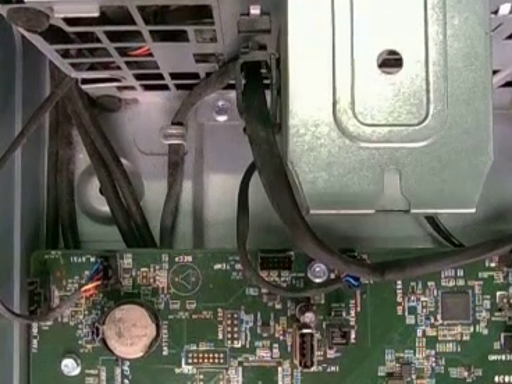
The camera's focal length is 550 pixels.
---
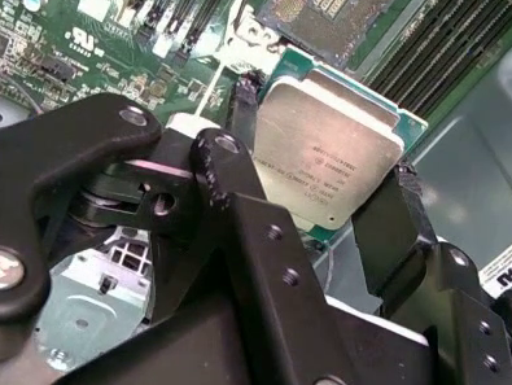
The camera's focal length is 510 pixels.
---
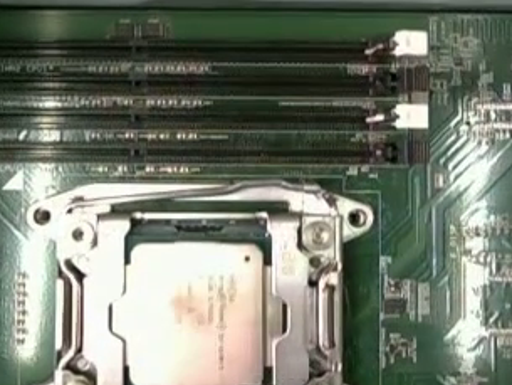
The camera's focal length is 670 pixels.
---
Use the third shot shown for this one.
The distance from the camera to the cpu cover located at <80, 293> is 0.19 m.
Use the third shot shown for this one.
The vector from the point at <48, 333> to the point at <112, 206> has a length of 0.04 m.
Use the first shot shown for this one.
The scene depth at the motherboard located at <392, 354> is 0.21 m.
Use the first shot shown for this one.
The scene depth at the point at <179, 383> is 0.20 m.
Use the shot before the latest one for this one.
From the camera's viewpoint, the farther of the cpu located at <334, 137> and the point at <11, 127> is the cpu located at <334, 137>.
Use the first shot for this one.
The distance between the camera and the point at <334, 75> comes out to 0.13 m.
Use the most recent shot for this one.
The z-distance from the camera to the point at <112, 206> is 0.20 m.
